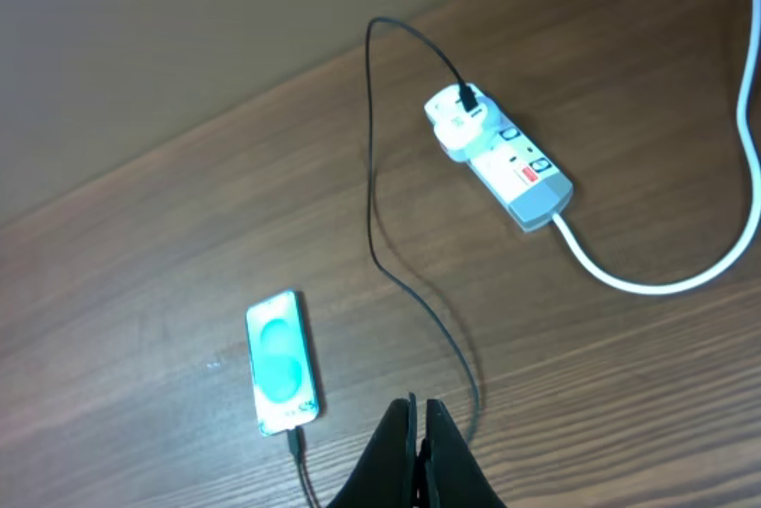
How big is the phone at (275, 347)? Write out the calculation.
Real size ≈ 14.7 cm
Edges: (266, 299), (291, 428)
Size in pixels = √((291 − 266)² + (428 − 299)²) = 131 px
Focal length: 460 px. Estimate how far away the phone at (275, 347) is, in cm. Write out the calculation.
Distance = focal length × real size / size in pixels = 460 × 14.7 / 131 = 51.6 cm
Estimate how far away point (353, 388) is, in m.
0.46
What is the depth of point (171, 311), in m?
0.58
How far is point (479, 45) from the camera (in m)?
0.59
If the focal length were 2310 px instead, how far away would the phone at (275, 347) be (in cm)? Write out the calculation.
Distance = focal length × real size / size in pixels = 2310 × 14.7 / 131 = 259.2 cm
